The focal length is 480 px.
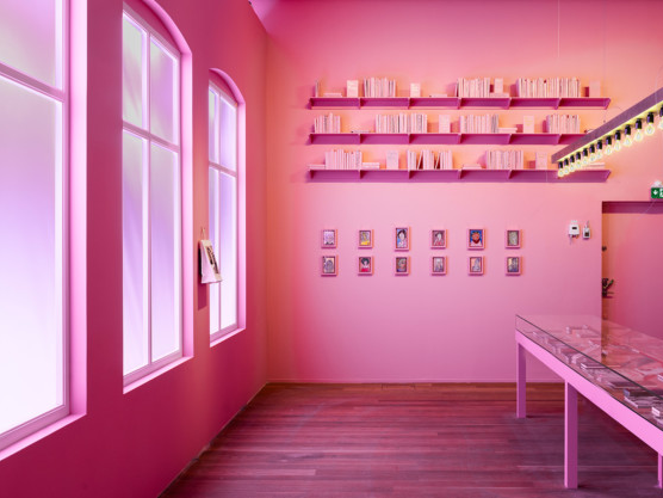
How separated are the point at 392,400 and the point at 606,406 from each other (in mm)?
2975

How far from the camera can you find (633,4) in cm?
619

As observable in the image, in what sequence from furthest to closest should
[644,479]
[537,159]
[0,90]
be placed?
[537,159] → [644,479] → [0,90]

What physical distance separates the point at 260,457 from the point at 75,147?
282cm

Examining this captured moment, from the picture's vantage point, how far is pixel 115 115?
2.86 metres

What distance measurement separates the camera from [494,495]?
11.0 ft

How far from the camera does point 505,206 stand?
20.5 ft

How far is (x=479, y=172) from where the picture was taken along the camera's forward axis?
6244 mm

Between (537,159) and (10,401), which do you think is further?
(537,159)

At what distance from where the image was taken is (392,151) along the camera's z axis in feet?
20.4

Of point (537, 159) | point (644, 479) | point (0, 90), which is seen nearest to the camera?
point (0, 90)

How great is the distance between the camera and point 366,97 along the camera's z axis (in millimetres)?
6221

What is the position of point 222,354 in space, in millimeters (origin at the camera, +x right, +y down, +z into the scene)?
(-1061, 1022, 4679)

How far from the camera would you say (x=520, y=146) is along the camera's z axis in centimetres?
625

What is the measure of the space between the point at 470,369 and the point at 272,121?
4215 millimetres

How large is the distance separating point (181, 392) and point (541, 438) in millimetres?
3222

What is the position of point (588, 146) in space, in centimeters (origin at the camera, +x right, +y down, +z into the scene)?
(235, -94, 432)

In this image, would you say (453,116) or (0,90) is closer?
(0,90)

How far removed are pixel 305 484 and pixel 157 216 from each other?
7.61 feet

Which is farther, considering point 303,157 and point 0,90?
point 303,157

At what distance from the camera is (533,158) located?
20.5 feet

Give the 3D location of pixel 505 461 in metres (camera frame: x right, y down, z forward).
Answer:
(1.42, 1.74, 3.88)

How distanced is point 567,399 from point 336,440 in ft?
6.62
